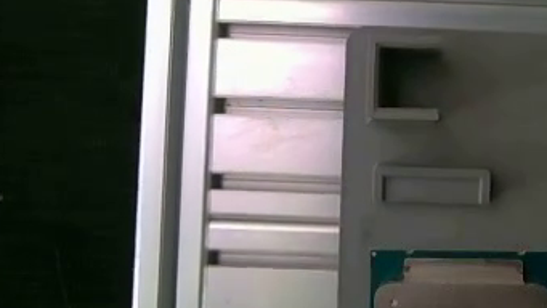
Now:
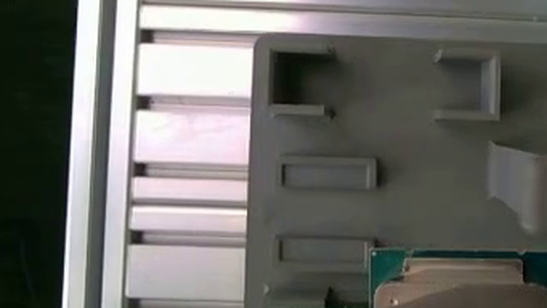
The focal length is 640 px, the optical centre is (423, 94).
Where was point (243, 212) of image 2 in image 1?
[334, 230]
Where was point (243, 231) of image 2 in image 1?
[334, 252]
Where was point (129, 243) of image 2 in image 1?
[205, 263]
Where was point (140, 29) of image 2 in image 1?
[217, 22]
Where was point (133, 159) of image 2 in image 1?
[210, 169]
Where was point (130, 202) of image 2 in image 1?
[207, 218]
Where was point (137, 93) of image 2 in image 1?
[213, 95]
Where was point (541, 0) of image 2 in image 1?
out of view
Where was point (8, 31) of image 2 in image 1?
[43, 31]
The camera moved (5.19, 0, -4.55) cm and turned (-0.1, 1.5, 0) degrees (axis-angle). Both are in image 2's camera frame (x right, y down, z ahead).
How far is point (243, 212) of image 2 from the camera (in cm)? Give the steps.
Match in image 1: (334, 230)
Lens distortion: small
With the camera's turn undone = (334, 230) rotated by (0.1, -1.5, 0) degrees = (317, 229)
Disparity in x = 317 - 243 = 74 px
Pixels from centre = 317 - 423 = -106 px
Depth = (focal length × move right - pixels from centre × move ahead) / disparity = (640 × 5.19 - (-106) × (-4.55)) / 74 = (3321.6 - 482.3) / 74 = 2839.3 / 74 = 38.4 cm
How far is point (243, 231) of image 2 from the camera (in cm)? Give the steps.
Match in image 1: (334, 252)
Lens distortion: small
With the camera's turn undone = (334, 252) rotated by (0.1, -1.5, 0) degrees = (317, 251)
Disparity in x = 317 - 243 = 74 px
Pixels from centre = 317 - 423 = -106 px
Depth = (focal length × move right - pixels from centre × move ahead) / disparity = (640 × 5.19 - (-106) × (-4.55)) / 74 = (3321.6 - 482.3) / 74 = 2839.3 / 74 = 38.4 cm
